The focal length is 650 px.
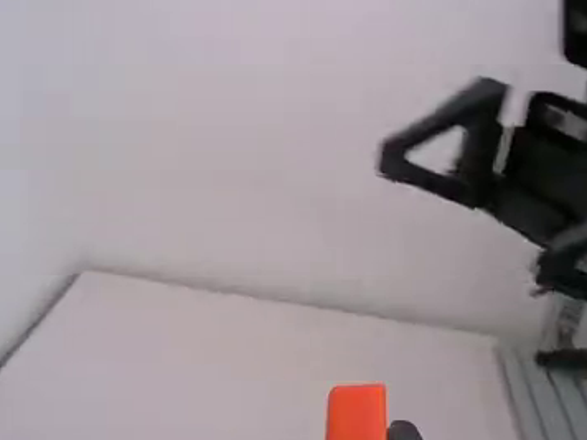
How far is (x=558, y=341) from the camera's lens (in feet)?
3.19

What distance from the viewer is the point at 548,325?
994 mm

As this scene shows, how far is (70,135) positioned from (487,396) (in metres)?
0.71

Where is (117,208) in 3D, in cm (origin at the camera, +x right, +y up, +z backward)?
(-26.9, 1.7, -104.3)

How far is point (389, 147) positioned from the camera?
280 millimetres

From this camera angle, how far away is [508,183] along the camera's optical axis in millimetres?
318

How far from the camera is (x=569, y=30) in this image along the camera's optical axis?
10.72 inches

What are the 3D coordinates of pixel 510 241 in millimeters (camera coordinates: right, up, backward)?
(340, -34, -977)

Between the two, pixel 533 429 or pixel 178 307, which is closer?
pixel 533 429

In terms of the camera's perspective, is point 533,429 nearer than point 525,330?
Yes

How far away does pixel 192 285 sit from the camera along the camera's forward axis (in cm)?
108.2

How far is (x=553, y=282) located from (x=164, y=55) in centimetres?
80.7

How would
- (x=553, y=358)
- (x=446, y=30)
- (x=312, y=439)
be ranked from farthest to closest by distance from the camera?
(x=553, y=358)
(x=446, y=30)
(x=312, y=439)

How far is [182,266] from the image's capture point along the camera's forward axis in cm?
107.3

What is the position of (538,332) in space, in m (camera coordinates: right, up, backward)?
(0.409, -0.188, -1.034)

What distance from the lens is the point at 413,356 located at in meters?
0.97

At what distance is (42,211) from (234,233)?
27.4 cm

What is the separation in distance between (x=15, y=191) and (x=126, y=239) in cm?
23.5

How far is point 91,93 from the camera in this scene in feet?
3.18

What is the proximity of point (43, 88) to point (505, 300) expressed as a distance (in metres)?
0.74

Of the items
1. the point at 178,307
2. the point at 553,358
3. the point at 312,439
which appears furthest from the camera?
the point at 178,307

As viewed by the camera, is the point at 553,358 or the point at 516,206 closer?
the point at 516,206

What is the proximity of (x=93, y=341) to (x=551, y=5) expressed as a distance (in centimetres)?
77.2
